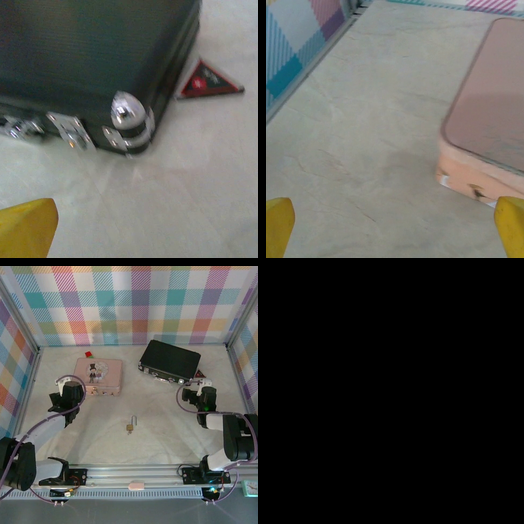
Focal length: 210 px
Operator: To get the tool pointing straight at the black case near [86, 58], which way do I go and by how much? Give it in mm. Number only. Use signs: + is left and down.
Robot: 54, -52
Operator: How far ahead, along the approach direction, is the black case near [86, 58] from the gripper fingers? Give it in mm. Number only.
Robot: 89
